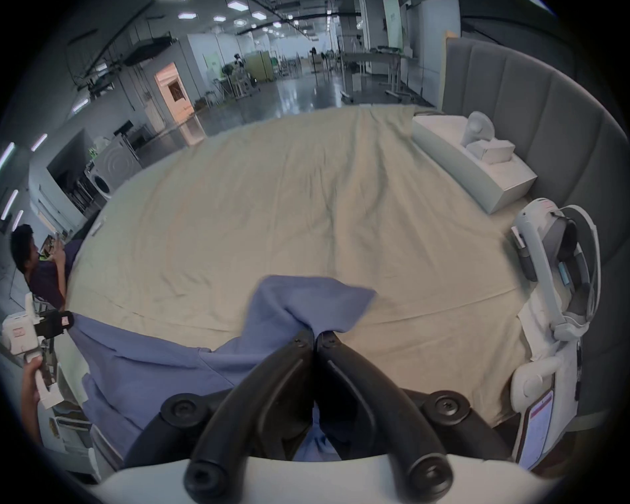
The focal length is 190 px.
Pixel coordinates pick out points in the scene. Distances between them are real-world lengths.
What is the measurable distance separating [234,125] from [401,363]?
3275 mm

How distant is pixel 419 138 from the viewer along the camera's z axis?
350mm

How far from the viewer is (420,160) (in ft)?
1.130

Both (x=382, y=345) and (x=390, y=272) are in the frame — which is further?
(x=390, y=272)

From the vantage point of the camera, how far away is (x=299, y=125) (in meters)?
0.530

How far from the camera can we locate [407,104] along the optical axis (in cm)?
193.2

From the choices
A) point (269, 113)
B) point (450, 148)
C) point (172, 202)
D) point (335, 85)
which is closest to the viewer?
point (450, 148)

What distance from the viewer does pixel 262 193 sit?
0.354 metres

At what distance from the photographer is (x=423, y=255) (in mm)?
236

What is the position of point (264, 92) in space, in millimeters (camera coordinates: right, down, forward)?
(-1240, -3977, 3499)

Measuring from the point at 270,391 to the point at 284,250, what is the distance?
228 mm

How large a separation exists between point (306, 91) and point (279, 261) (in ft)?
13.717

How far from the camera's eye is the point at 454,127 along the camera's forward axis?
1.030 feet

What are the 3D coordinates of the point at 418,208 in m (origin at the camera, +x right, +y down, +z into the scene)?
(0.171, -0.072, 0.278)

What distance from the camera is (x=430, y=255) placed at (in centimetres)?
23.4

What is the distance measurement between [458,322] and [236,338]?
11.12 inches

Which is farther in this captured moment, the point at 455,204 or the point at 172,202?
the point at 172,202

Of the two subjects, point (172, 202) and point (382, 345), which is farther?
point (172, 202)

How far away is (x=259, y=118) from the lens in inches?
89.07

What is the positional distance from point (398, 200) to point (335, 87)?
4.112m

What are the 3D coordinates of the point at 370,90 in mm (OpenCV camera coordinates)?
(1001, -2902, 2477)

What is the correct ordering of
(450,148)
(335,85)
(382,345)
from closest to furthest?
1. (382,345)
2. (450,148)
3. (335,85)

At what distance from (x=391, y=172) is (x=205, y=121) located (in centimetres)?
473.2
